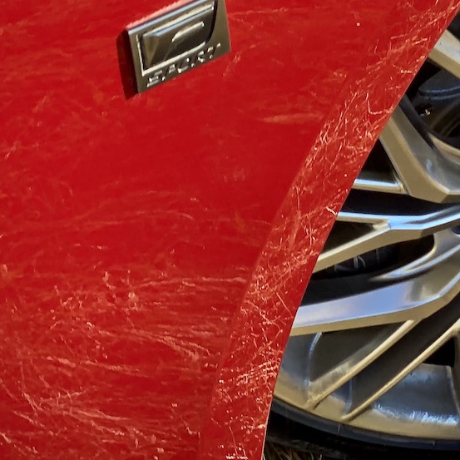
Find the depth of the chrome emblem badge at (178,40). Answer in a sentence.
=> The distance from the camera to the chrome emblem badge at (178,40) is 96.2 cm.
Quick question, how long is the chrome emblem badge at (178,40)? Answer in a sentence.
=> At its longest, the chrome emblem badge at (178,40) measures roughly 6.3 cm.
